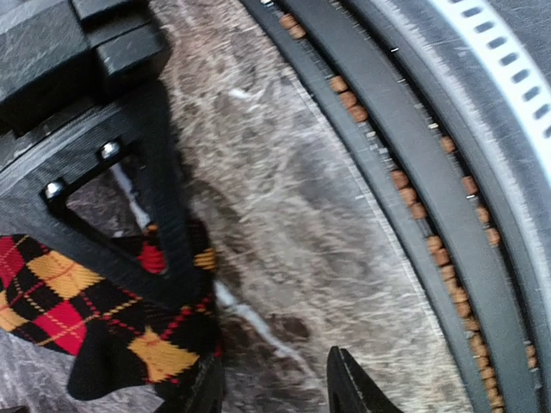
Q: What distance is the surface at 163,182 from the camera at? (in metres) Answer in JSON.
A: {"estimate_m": 0.092}
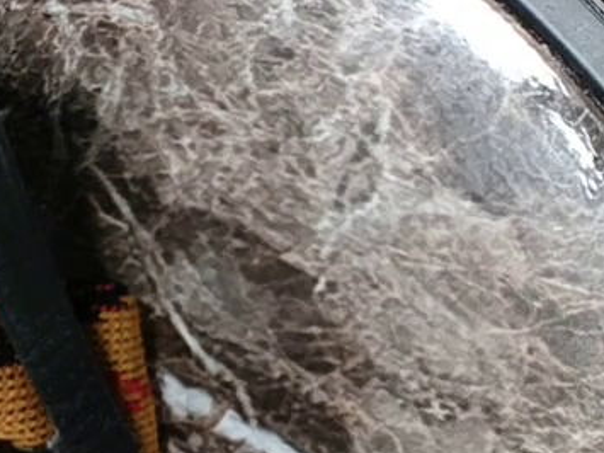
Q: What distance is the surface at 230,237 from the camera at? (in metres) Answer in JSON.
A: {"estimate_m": 0.096}
